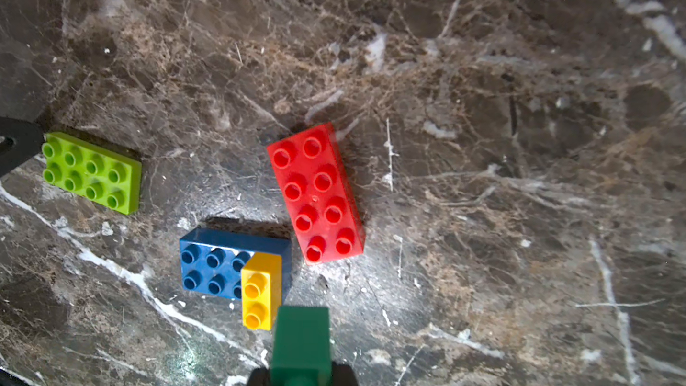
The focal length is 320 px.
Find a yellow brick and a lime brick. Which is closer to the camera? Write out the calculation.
Yellow brick: pixel (263, 267), depth ≈ 16.4 cm
Lime brick: pixel (97, 174), depth ≈ 19.8 cm
Comparison: 16.4 < 19.8
Answer: yellow brick
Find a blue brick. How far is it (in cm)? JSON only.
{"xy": [215, 252], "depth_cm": 18.4}
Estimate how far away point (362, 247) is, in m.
0.17
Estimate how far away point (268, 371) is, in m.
0.09
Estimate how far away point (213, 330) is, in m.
0.23
